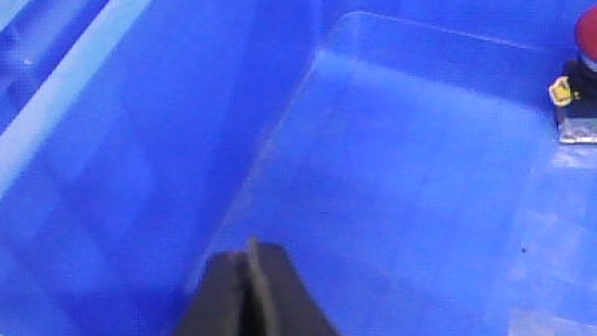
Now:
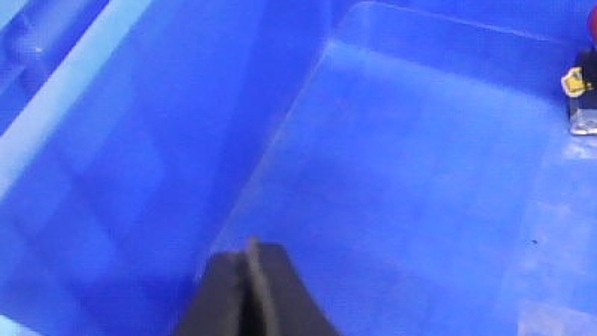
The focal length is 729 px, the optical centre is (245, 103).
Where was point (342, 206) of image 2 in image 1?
[333, 216]
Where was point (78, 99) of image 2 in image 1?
[67, 111]
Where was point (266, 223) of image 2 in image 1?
[257, 233]
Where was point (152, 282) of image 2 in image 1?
[143, 294]
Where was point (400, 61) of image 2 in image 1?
[390, 71]
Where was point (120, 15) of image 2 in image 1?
[109, 27]
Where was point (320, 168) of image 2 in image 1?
[310, 177]
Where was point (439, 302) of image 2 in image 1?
[430, 311]
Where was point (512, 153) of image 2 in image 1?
[501, 161]
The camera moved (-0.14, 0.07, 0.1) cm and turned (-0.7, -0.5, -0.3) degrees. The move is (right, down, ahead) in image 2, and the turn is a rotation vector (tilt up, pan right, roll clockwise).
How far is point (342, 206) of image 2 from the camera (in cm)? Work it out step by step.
Same point in image 1: (333, 216)
Lens distortion: small
With the camera's turn undone = (333, 216) rotated by (0.7, 0.5, 0.3) degrees = (339, 207)
Shift in x = 339 - 342 = -3 px, too small to triangulate
Depth by eye: about 37.4 cm
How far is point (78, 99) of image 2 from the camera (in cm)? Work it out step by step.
Same point in image 1: (67, 111)
Lens distortion: small
With the camera's turn undone = (67, 111) rotated by (0.7, 0.5, 0.3) degrees = (74, 101)
Shift in x = 74 - 78 = -4 px, too small to triangulate
Depth by eye: about 24.0 cm
